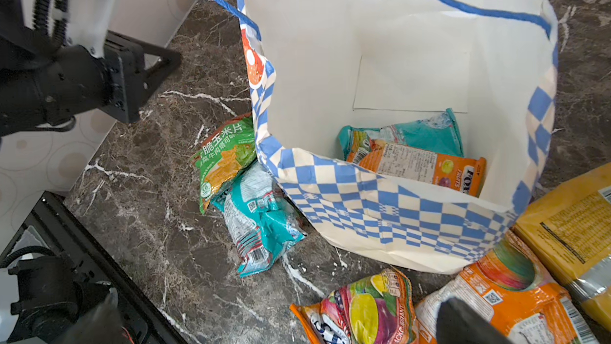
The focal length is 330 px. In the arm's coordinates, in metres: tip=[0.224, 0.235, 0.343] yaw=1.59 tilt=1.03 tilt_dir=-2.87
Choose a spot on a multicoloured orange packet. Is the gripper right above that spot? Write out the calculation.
Multicoloured orange packet: pixel (361, 328)
Going straight down, the gripper lands at: (391, 328)
Gap right in the picture ≈ -0.027 m
Gap up in the picture ≈ 0.000 m
Picture right, in the arm's axes = (cos(yaw), sin(yaw)) = (cos(1.59), sin(1.59)) = (-0.019, 1.000)
Picture up, in the arm's axes = (-sin(yaw), cos(yaw)) = (-1.000, -0.019)
Move = gap right × picture right + gap up × picture up = -0.027 × (-0.019, 1.000) + 0.000 × (-1.000, -0.019) = (0.001, -0.027) m
New position = tip + move = (0.224, 0.235) + (0.001, -0.027) = (0.225, 0.208) m
Distance to move = √(0.001² + (-0.027)²) = 0.027 m
Lined up (within 0.02 m)? 0.027 ≥ 0.02, so no
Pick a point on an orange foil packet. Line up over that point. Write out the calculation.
Orange foil packet: pixel (422, 167)
Going straight down, the gripper lands at: (391, 328)
Gap right in the picture ≈ 0.057 m
Gap up in the picture ≈ 0.149 m
Picture right, in the arm's axes = (cos(yaw), sin(yaw)) = (cos(1.59), sin(1.59)) = (-0.019, 1.000)
Picture up, in the arm's axes = (-sin(yaw), cos(yaw)) = (-1.000, -0.019)
Move = gap right × picture right + gap up × picture up = 0.057 × (-0.019, 1.000) + 0.149 × (-1.000, -0.019) = (-0.150, 0.054) m
New position = tip + move = (0.224, 0.235) + (-0.150, 0.054) = (0.074, 0.289) m
Distance to move = √((-0.150)² + 0.054²) = 0.159 m
Lined up already (within 0.02 m)? 0.159 ≥ 0.02, so no
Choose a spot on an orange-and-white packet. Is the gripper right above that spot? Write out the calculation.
Orange-and-white packet: pixel (517, 292)
Going straight down, the gripper lands at: (391, 328)
Gap right in the picture ≈ 0.115 m
Gap up in the picture ≈ 0.027 m
Picture right, in the arm's axes = (cos(yaw), sin(yaw)) = (cos(1.59), sin(1.59)) = (-0.019, 1.000)
Picture up, in the arm's axes = (-sin(yaw), cos(yaw)) = (-1.000, -0.019)
Move = gap right × picture right + gap up × picture up = 0.115 × (-0.019, 1.000) + 0.027 × (-1.000, -0.019) = (-0.029, 0.114) m
New position = tip + move = (0.224, 0.235) + (-0.029, 0.114) = (0.195, 0.349) m
Distance to move = √((-0.029)² + 0.114²) = 0.118 m
Lined up (within 0.02 m)? 0.118 ≥ 0.02, so no
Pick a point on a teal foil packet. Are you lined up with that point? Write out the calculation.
Teal foil packet: pixel (416, 131)
Going straight down, the gripper lands at: (391, 328)
Gap right in the picture ≈ 0.060 m
Gap up in the picture ≈ 0.208 m
Picture right, in the arm's axes = (cos(yaw), sin(yaw)) = (cos(1.59), sin(1.59)) = (-0.019, 1.000)
Picture up, in the arm's axes = (-sin(yaw), cos(yaw)) = (-1.000, -0.019)
Move = gap right × picture right + gap up × picture up = 0.060 × (-0.019, 1.000) + 0.208 × (-1.000, -0.019) = (-0.209, 0.056) m
New position = tip + move = (0.224, 0.235) + (-0.209, 0.056) = (0.015, 0.291) m
Distance to move = √((-0.209)² + 0.056²) = 0.216 m
Lined up (within 0.02 m)? 0.216 ≥ 0.02, so no
